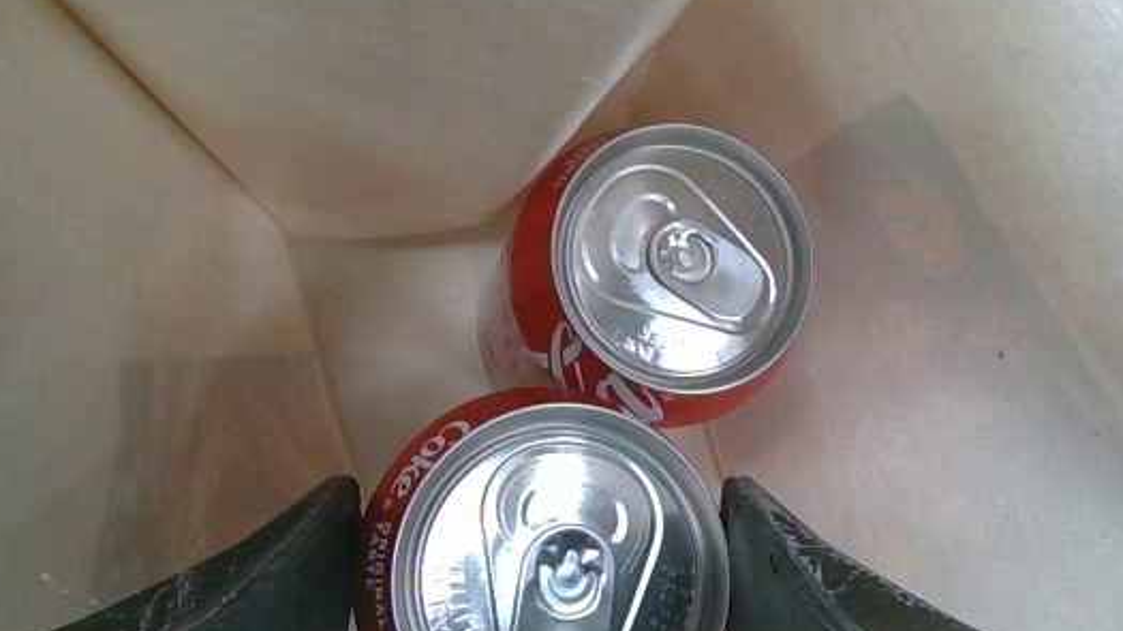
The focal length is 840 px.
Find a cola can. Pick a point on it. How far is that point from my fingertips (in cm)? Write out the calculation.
Where the fingertips would meet: pixel (546, 498), depth ≈ 14.8 cm
Cola can: pixel (542, 580), depth ≈ 12.7 cm
Ahead = object depth − fingertip depth = 12.7 − 14.8 = -2.1 cm
Right of the fingertips ≈ 0.0 cm
Down from the fingertips ≈ 0.9 cm
Total distance = √(ahead² + right² + down²) = √((-2.1)² + 0.0² + 0.9²) = 2.3 cm
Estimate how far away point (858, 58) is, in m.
0.154
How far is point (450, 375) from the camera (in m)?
0.261
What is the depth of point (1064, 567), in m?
0.180
